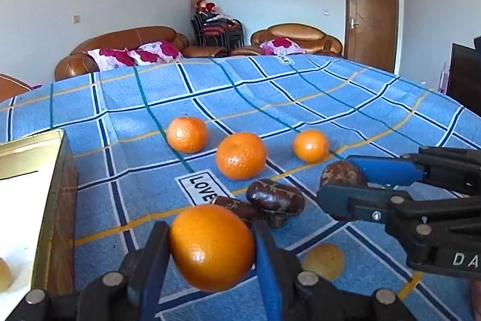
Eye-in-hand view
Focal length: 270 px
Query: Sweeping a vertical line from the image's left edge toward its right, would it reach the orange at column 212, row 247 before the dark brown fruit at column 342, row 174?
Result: Yes
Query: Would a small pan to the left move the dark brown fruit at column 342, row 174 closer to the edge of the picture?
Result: Yes
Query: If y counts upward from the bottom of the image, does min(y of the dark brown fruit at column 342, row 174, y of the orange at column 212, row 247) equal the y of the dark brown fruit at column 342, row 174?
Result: No
